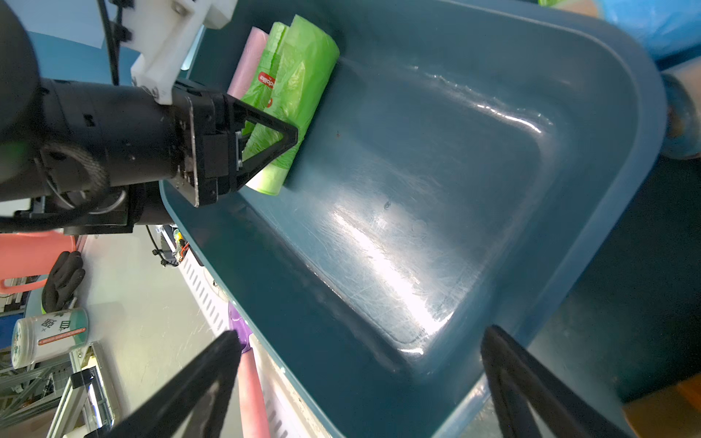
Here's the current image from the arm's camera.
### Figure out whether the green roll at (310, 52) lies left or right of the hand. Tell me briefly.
Left, I think.

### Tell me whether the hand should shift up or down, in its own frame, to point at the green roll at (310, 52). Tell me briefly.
The gripper should go up.

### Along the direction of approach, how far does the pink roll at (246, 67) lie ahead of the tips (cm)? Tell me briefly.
Approximately 23.9 centimeters.

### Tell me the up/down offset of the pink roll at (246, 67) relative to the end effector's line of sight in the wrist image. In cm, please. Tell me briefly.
Nudge it 9.7 centimeters up.

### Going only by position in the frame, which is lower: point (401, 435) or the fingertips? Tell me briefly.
Point (401, 435) is lower in the frame.

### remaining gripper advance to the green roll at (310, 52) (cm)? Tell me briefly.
Approximately 19.1 centimeters.

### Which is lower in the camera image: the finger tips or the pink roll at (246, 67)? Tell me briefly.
The finger tips are lower in the camera image.

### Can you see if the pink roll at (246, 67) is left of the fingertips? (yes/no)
yes

